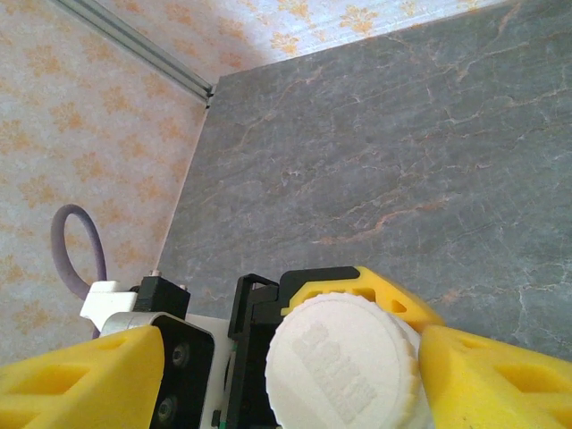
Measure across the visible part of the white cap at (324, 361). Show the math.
Real size ≈ 4.2 cm
Opposite edges: (267, 361), (416, 361)
Size in pixels = 416 - 267 = 149 px
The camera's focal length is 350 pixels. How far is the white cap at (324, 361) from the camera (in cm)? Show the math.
Depth = focal length × real size / size in pixels = 350 × 4.2 / 149 = 9.9 cm
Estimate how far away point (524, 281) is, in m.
0.31
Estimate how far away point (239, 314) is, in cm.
18.9
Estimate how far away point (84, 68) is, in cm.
63.8
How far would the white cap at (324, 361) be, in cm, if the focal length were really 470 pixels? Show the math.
Depth = focal length × real size / size in pixels = 470 × 4.2 / 149 = 13.2 cm
